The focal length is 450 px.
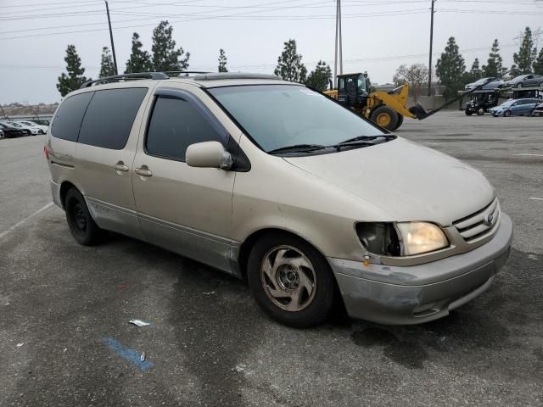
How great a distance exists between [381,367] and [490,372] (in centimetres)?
60

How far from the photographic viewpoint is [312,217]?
2.68 m

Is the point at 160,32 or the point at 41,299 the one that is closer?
the point at 41,299

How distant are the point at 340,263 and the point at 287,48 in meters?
54.4

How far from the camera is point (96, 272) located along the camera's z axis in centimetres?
429

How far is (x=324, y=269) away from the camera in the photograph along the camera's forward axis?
8.96 feet

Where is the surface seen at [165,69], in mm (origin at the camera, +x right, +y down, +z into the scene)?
(-12986, -16532, 54781)

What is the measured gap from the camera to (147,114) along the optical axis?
384 centimetres

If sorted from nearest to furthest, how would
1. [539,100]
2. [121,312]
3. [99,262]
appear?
[121,312] < [99,262] < [539,100]

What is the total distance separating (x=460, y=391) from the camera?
2363 mm

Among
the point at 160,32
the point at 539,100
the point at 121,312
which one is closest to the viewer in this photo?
the point at 121,312

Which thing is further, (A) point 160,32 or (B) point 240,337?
(A) point 160,32

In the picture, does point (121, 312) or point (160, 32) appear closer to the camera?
point (121, 312)

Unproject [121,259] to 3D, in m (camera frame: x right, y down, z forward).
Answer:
(-1.55, 0.58, 4.62)

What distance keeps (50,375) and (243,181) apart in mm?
1673

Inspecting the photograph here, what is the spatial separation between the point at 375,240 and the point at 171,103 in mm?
2095

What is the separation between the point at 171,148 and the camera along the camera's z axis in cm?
358

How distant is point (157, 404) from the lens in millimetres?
2369

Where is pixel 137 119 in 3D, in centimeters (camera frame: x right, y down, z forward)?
(-117, -73, 391)

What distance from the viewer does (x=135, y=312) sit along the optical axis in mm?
3443

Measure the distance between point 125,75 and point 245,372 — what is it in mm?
3278

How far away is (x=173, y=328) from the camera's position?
3160 mm

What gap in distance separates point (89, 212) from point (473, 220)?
12.1ft
